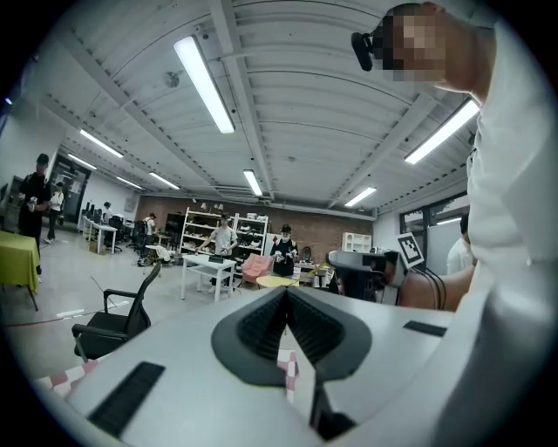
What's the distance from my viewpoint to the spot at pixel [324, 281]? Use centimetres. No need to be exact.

Depth: 268 centimetres.

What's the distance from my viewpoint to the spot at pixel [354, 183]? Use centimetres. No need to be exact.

Depth: 260 centimetres.

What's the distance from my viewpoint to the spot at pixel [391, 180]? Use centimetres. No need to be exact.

Depth: 244 centimetres.

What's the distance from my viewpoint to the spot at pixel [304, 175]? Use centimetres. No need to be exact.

Depth: 302 centimetres.

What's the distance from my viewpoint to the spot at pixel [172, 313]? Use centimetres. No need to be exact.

Depth: 134 centimetres.

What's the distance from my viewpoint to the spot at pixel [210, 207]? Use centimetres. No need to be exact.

Depth: 428 centimetres.

